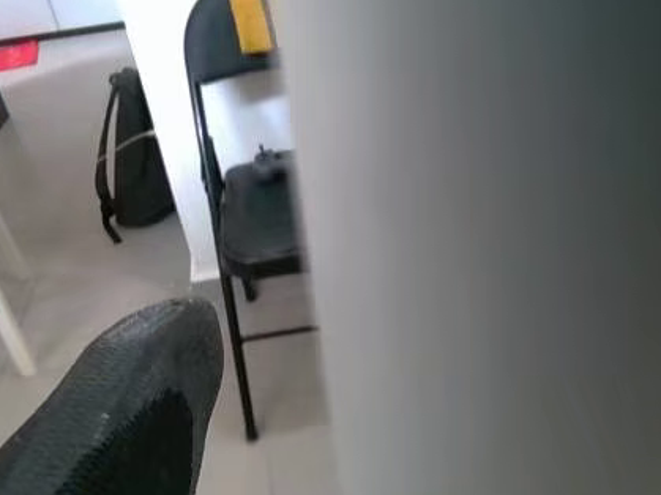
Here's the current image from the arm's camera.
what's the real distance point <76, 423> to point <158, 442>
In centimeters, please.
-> 1.0cm
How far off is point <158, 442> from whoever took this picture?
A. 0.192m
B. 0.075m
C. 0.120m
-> B. 0.075m
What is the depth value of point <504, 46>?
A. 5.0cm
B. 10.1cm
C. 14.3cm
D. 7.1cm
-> A. 5.0cm
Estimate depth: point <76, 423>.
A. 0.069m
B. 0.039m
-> A. 0.069m
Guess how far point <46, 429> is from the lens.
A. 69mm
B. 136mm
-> A. 69mm
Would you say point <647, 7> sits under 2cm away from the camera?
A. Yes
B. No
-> B. No
